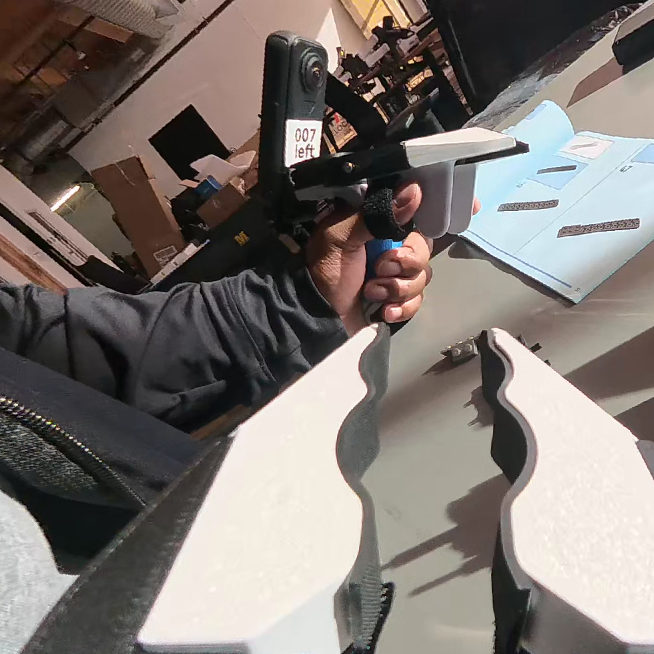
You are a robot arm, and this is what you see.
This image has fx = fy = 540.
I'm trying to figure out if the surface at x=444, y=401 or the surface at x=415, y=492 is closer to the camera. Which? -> the surface at x=415, y=492
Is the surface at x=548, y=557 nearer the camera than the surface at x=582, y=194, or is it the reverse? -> the surface at x=548, y=557
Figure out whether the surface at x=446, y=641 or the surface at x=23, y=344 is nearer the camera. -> the surface at x=446, y=641
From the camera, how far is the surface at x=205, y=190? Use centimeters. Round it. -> 271 cm
